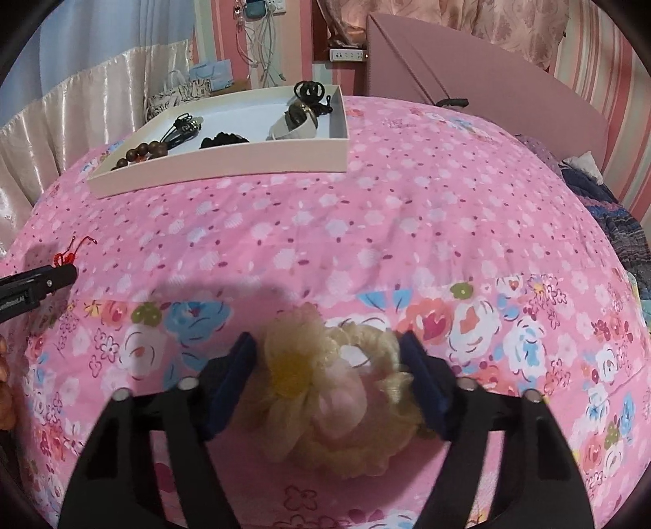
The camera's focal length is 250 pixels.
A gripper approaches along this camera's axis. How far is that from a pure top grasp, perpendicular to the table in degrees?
39 degrees
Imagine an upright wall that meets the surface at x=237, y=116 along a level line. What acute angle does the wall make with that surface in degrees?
87 degrees
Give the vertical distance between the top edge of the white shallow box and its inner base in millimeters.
28 millimetres
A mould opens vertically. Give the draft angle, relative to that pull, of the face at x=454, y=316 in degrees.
90 degrees
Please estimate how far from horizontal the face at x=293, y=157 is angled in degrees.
89 degrees
